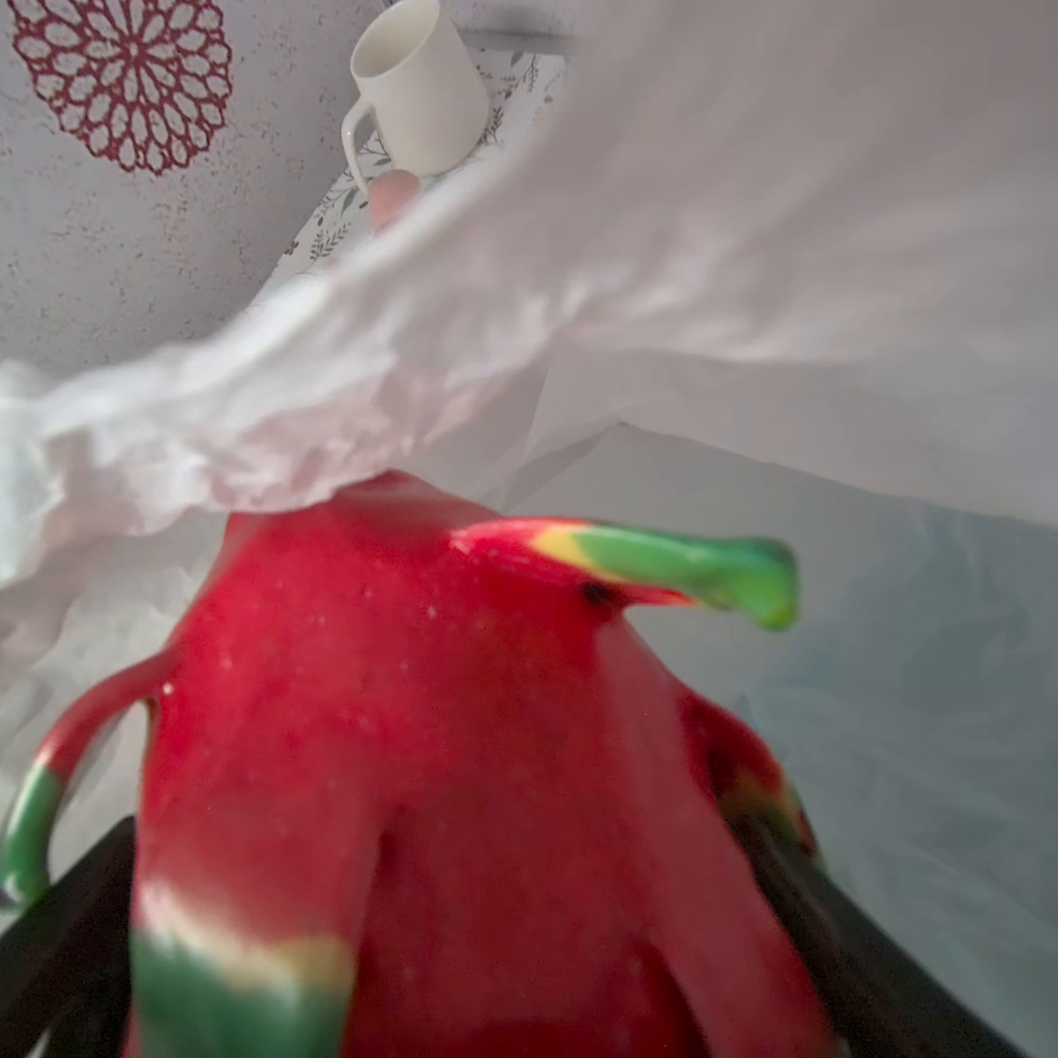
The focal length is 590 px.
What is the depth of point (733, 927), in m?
0.069
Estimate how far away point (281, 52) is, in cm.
56.1
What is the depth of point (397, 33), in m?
0.478
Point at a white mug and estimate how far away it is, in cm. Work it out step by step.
Pixel: (413, 71)
Edge pixels: (352, 107), (475, 70)
Size in the image = √((475 − 352)² + (107 − 70)²) = 128 px
Actual size ≈ 10.0 cm
Distance from the camera = focal length × actual size ÷ size in the image = 590 × 10.0 ÷ 128 = 46.1 cm
